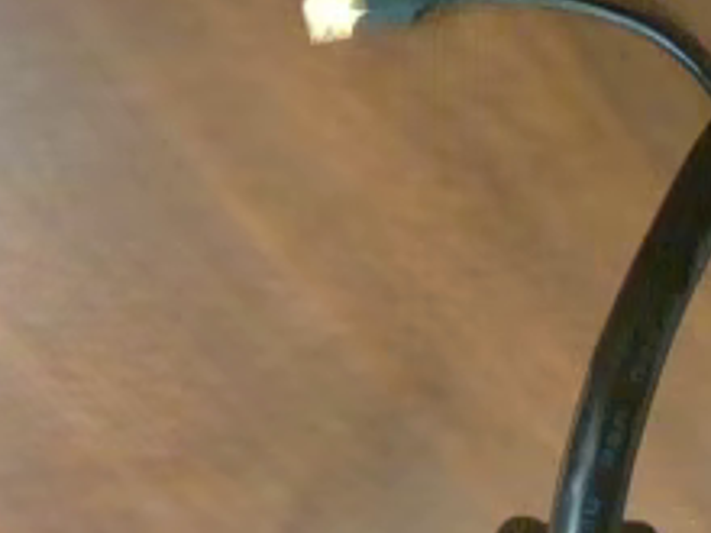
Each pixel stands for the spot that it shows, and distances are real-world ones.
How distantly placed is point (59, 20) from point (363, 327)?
0.125 m

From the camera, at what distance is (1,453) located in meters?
0.338

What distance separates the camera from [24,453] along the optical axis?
1.106ft

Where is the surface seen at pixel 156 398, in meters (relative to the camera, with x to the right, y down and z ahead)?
(-0.056, 0.038, 0.332)

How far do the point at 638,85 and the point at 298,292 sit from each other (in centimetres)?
11.9

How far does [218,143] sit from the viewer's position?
12.74 inches

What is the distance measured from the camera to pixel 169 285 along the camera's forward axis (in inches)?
12.93

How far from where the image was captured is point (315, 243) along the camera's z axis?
0.323 m

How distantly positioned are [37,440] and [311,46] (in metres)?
0.140

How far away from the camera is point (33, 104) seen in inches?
12.93

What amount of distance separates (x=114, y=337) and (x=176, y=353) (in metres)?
0.018

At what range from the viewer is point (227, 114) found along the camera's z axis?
0.323 meters

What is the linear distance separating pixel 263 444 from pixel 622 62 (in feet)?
0.515

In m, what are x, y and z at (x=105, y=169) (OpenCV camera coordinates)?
(-0.070, -0.029, 0.328)

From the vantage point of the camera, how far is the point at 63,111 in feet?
1.075

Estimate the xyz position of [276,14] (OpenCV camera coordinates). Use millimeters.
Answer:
(-22, -74, 319)

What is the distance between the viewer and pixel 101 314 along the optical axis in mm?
331

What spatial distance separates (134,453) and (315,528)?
0.187 feet
